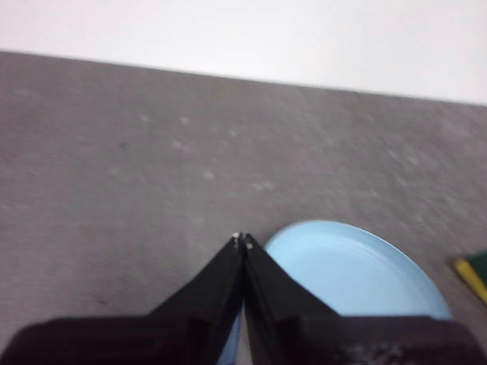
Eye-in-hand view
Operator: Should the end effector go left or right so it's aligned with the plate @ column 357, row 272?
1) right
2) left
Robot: 1)
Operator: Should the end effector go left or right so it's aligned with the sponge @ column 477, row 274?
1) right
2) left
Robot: 1)
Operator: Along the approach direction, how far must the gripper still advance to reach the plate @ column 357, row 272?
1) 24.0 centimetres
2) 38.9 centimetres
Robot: 1)
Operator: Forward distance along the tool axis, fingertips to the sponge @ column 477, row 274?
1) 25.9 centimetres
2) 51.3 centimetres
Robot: 1)
